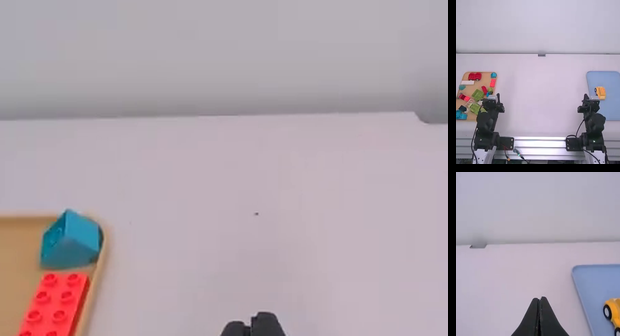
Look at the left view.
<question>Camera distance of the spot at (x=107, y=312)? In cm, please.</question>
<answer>34 cm</answer>
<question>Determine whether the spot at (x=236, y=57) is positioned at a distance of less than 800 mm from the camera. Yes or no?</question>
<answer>Yes</answer>
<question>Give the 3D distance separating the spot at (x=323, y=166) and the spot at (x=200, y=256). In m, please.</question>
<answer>0.16 m</answer>
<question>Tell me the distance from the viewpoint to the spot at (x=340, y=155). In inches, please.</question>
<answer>19 in</answer>
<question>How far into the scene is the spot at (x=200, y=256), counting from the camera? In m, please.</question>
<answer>0.38 m</answer>
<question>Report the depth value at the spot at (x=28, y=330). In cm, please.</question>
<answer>31 cm</answer>
